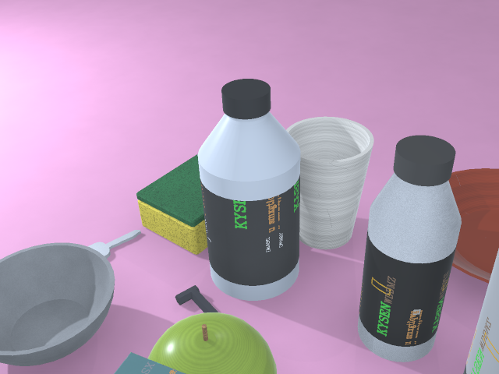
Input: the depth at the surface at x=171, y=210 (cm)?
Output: Roughly 43.5 centimetres.
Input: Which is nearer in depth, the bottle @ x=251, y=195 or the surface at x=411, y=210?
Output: The surface at x=411, y=210 is closest.
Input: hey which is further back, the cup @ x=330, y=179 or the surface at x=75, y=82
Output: Farther: the surface at x=75, y=82
